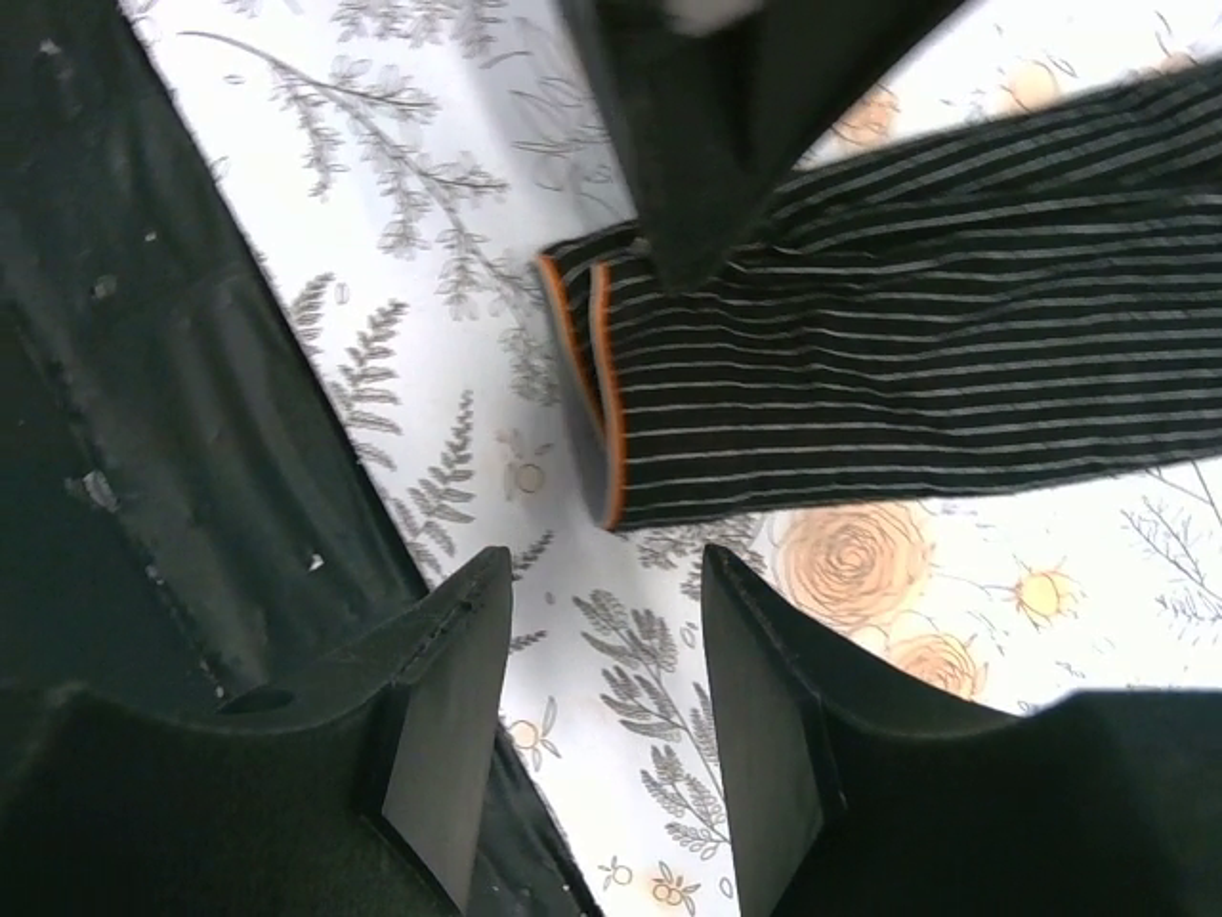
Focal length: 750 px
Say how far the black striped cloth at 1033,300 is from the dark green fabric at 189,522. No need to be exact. 225 mm
